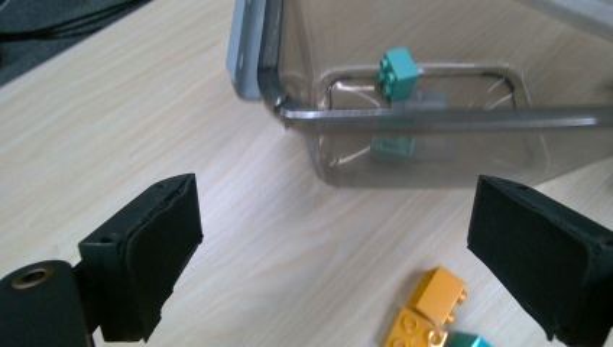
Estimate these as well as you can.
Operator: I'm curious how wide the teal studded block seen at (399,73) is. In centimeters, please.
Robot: 3.4cm.
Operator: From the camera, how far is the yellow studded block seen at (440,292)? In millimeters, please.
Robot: 199mm.
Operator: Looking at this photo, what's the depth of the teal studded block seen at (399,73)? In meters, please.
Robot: 0.264m.
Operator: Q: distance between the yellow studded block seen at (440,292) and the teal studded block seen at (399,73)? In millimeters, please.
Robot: 173mm.
